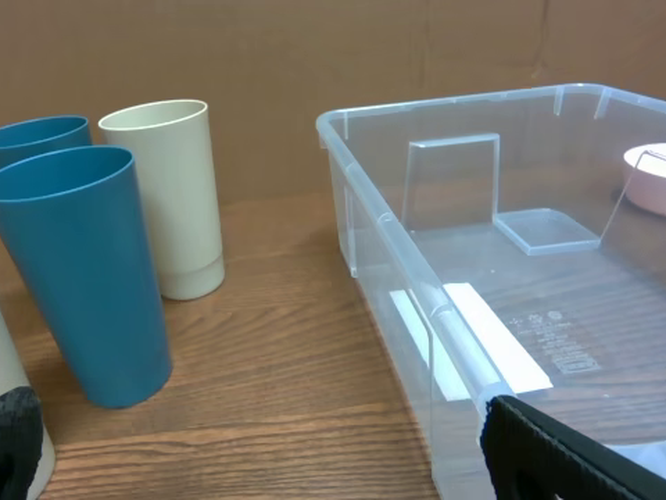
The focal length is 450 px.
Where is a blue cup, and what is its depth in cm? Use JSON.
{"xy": [63, 203], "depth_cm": 23.3}
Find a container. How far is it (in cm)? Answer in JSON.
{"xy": [534, 284], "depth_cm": 38.4}
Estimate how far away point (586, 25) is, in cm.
53.8
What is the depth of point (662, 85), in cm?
57.9
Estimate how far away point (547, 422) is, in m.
0.079
